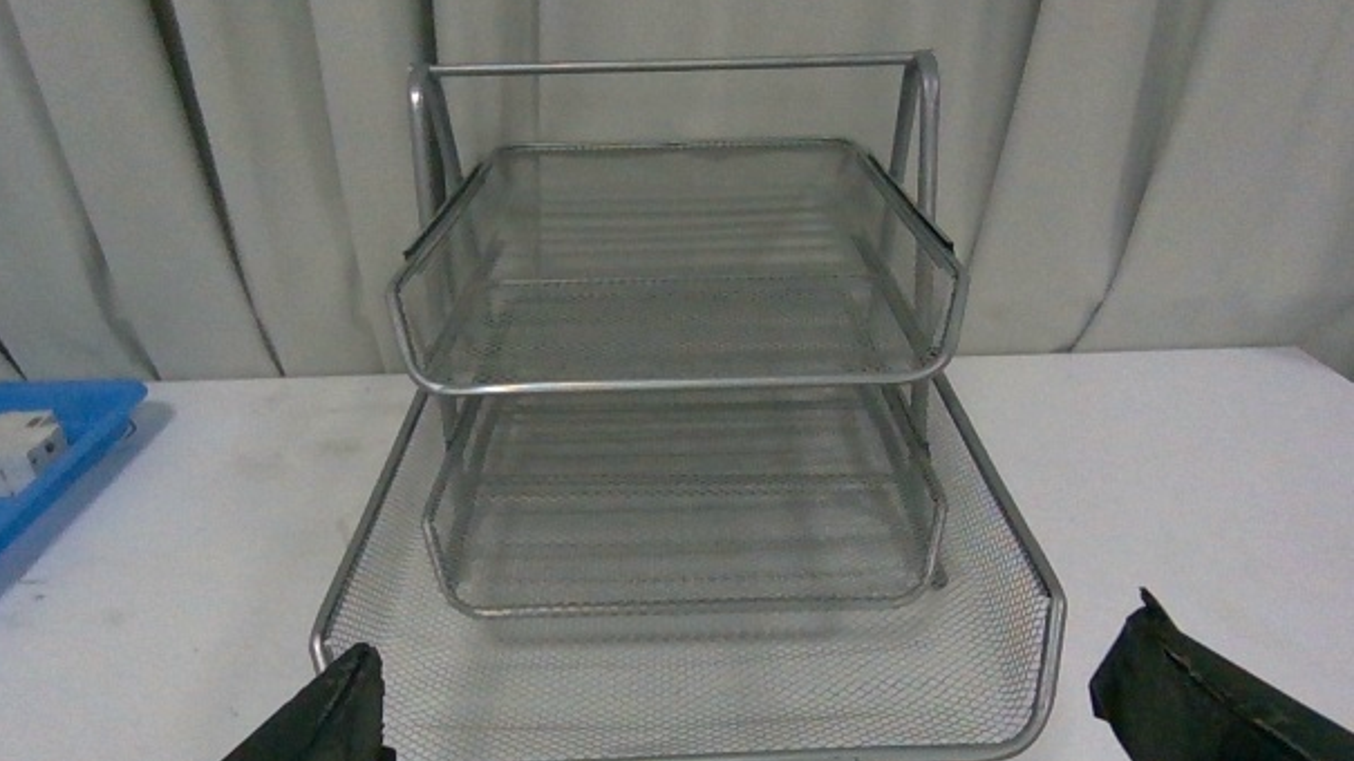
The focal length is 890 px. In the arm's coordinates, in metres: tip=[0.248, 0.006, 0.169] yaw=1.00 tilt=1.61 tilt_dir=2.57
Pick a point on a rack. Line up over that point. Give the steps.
Rack: at (683, 381)
Spot straight below the gripper: below the picture
Error right in the picture ≈ 0.008 m
Error up in the picture ≈ 0.265 m
Picture right, in the arm's axes = (cos(yaw), sin(yaw)) = (cos(1.00), sin(1.00)) = (0.540, 0.841)
Picture up, in the arm's axes = (-sin(yaw), cos(yaw)) = (-0.841, 0.540)
Move = error right × picture right + error up × picture up = 0.008 × (0.540, 0.841) + 0.265 × (-0.841, 0.540) = (-0.219, 0.150) m
Target = tip + move = (0.248, 0.006) + (-0.219, 0.150) = (0.029, 0.156) m
Distance to move = √((-0.219)² + 0.150²) = 0.265 m
Lined up already (within 0.02 m)? 0.265 ≥ 0.02, so no
